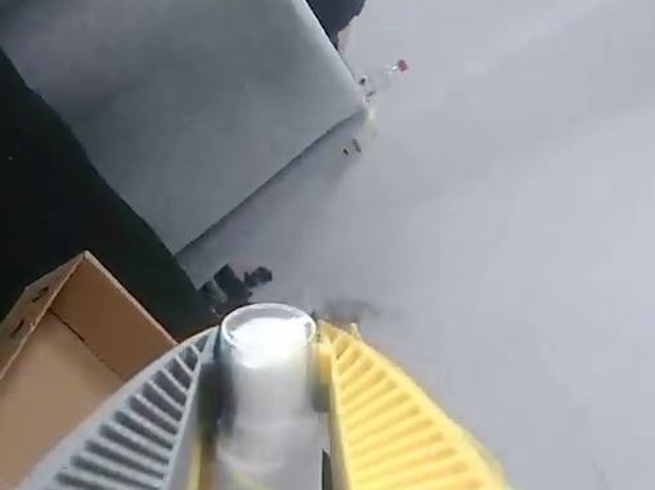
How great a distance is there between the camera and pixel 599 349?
3.477ft

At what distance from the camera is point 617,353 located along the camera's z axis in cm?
103.8

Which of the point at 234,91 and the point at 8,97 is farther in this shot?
the point at 234,91

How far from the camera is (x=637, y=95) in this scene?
1.368 m

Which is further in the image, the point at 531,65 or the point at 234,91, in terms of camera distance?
the point at 531,65

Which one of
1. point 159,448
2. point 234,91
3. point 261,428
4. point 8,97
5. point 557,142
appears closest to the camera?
point 159,448

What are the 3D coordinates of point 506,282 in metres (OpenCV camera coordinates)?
(0.381, 0.079, 1.278)

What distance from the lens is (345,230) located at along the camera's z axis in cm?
173.9

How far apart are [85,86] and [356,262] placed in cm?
115.8

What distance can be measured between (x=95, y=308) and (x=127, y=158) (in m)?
0.242

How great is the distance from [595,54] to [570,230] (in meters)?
0.523

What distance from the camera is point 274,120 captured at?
0.601 m

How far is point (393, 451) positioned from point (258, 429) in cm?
3.4

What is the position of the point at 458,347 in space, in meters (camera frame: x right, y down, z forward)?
(0.270, 0.211, 1.233)

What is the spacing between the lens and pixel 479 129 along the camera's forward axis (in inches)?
63.11

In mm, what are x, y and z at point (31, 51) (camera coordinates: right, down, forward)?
(-246, -162, 490)

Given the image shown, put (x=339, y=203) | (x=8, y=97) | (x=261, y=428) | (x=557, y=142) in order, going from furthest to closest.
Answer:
(x=339, y=203)
(x=557, y=142)
(x=8, y=97)
(x=261, y=428)

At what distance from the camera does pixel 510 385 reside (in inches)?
43.55

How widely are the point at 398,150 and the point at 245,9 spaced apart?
1280mm

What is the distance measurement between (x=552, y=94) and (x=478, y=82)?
221 mm

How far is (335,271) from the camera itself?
165.6 centimetres

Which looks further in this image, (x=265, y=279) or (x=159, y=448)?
(x=265, y=279)

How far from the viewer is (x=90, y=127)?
0.546 metres
